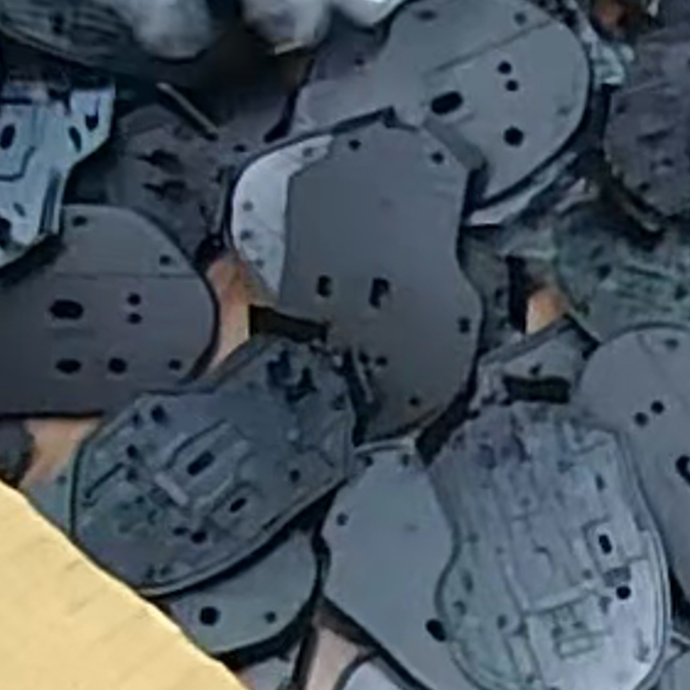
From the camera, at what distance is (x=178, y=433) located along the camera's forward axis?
1.773 ft

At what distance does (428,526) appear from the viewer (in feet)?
1.70

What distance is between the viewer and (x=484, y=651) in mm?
495

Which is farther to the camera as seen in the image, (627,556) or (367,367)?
(367,367)

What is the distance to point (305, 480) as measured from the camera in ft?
1.73

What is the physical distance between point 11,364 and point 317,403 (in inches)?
4.63

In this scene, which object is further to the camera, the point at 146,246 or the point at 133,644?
the point at 146,246

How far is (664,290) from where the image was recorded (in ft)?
1.82

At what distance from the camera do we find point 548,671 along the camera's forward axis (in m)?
0.49

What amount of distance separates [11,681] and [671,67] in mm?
395

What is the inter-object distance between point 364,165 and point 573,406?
113 mm

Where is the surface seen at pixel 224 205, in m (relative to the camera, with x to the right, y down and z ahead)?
(-0.044, -0.052, 0.565)

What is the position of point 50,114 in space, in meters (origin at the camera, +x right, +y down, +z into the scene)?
(-0.110, -0.086, 0.577)

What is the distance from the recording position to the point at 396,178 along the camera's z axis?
538 mm

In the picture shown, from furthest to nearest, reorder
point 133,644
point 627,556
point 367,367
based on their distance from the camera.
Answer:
1. point 367,367
2. point 627,556
3. point 133,644

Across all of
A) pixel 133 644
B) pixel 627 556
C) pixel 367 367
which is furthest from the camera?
pixel 367 367

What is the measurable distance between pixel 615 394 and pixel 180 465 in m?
0.15

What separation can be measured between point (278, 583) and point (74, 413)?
10.6 centimetres

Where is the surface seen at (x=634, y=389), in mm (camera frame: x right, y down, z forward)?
(100, 15, 518)

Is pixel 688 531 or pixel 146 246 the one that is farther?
pixel 146 246

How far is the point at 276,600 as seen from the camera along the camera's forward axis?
20.45 inches

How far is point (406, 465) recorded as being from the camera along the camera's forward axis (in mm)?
529

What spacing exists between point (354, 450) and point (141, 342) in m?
0.09
